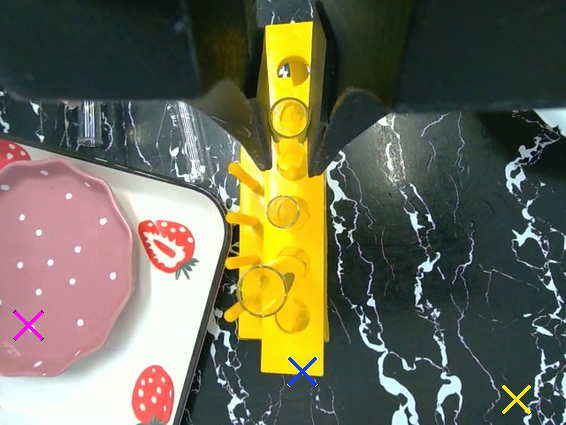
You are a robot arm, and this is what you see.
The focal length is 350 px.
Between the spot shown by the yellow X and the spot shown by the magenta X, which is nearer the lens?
The spot shown by the yellow X.
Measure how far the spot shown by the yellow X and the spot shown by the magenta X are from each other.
43 centimetres.
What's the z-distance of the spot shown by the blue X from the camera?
21 centimetres.
